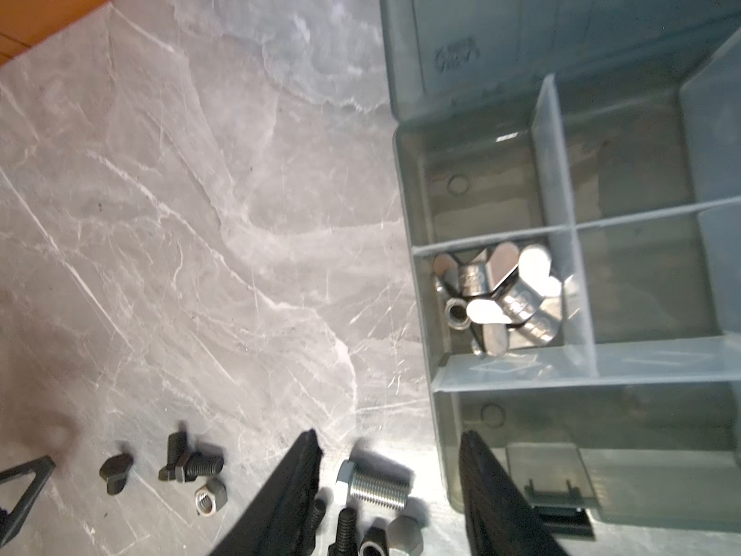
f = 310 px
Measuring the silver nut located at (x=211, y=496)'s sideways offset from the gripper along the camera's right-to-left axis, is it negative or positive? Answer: Positive.
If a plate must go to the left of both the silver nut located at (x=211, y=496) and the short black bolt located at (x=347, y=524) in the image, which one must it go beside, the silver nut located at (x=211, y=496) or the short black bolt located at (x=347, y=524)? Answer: The silver nut.
